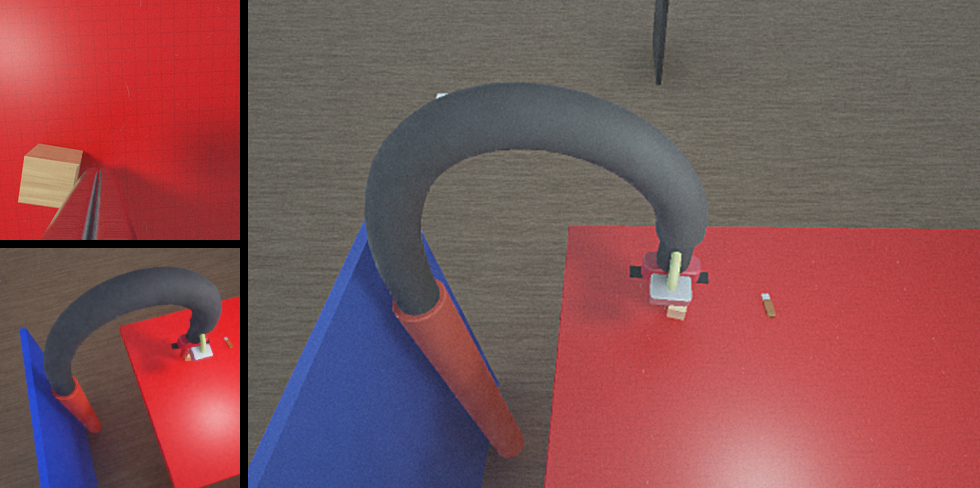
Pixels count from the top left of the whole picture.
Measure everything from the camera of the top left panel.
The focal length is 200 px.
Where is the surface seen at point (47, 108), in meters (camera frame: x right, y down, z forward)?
(-0.048, -0.008, 0.128)

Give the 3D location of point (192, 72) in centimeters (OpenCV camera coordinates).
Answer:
(4.8, -3.2, 13.5)

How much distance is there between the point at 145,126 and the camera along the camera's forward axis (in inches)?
5.38

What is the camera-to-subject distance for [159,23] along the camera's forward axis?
12.8 centimetres

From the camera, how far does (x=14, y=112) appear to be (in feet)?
0.412

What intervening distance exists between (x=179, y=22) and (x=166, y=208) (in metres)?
0.129

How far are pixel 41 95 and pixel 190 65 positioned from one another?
10.0 cm

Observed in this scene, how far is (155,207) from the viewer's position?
146 millimetres

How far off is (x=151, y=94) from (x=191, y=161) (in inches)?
2.23

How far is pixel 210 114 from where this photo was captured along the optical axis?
14.1 cm

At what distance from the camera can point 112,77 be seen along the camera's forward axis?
0.130 m

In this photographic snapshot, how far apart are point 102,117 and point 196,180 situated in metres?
0.082

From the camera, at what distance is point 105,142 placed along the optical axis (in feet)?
0.443

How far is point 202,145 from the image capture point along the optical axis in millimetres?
143

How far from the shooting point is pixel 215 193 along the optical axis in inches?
5.88

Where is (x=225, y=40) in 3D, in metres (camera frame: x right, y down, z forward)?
(0.070, -0.052, 0.135)
